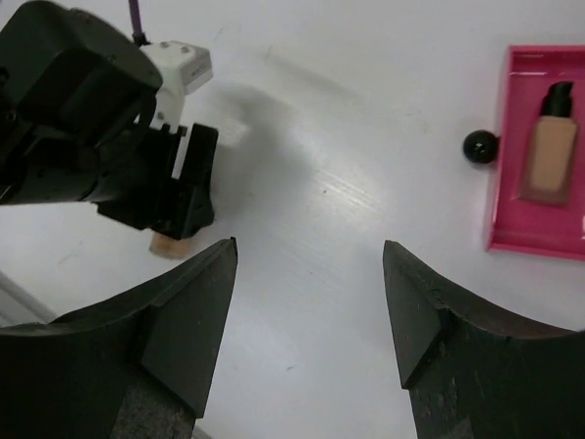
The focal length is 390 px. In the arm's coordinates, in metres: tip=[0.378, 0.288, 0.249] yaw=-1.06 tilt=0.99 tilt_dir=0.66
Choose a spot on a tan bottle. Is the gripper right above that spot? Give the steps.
Tan bottle: at (546, 179)
Spot straight below the gripper: (373, 244)
Offset right in the image ~ 0.143 m
Offset up in the image ~ 0.053 m
Image right, in the arm's axes = (cos(yaw), sin(yaw)) = (cos(-1.06), sin(-1.06)) = (0.489, -0.872)
Image up, in the arm's axes = (-sin(yaw), cos(yaw)) = (0.872, 0.489)
Move = offset right * image right + offset up * image up = 0.143 * (0.489, -0.872) + 0.053 * (0.872, 0.489) = (0.116, -0.099) m
Target = tip + move = (0.378, 0.288) + (0.116, -0.099) = (0.494, 0.189) m
Distance to move = sqrt(0.116**2 + (-0.099)**2) = 0.153 m
Lined up (within 0.02 m)? 0.153 >= 0.02, so no
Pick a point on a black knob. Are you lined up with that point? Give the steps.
Black knob: at (481, 146)
Spot straight below the gripper: (373, 244)
Offset right in the image ~ 0.095 m
Offset up in the image ~ 0.082 m
Image right, in the arm's axes = (cos(yaw), sin(yaw)) = (cos(-1.06), sin(-1.06)) = (0.489, -0.872)
Image up, in the arm's axes = (-sin(yaw), cos(yaw)) = (0.872, 0.489)
Move = offset right * image right + offset up * image up = 0.095 * (0.489, -0.872) + 0.082 * (0.872, 0.489) = (0.118, -0.043) m
Target = tip + move = (0.378, 0.288) + (0.118, -0.043) = (0.496, 0.245) m
Distance to move = sqrt(0.118**2 + (-0.043)**2) = 0.126 m
Lined up (within 0.02 m)? 0.126 >= 0.02, so no
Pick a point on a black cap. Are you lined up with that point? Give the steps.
Black cap: at (557, 102)
Spot straight below the gripper: (373, 244)
Offset right in the image ~ 0.154 m
Offset up in the image ~ 0.114 m
Image right, in the arm's axes = (cos(yaw), sin(yaw)) = (cos(-1.06), sin(-1.06)) = (0.489, -0.872)
Image up, in the arm's axes = (-sin(yaw), cos(yaw)) = (0.872, 0.489)
Move = offset right * image right + offset up * image up = 0.154 * (0.489, -0.872) + 0.114 * (0.872, 0.489) = (0.175, -0.079) m
Target = tip + move = (0.378, 0.288) + (0.175, -0.079) = (0.553, 0.209) m
Distance to move = sqrt(0.175**2 + (-0.079)**2) = 0.192 m
Lined up (within 0.02 m)? 0.192 >= 0.02, so no
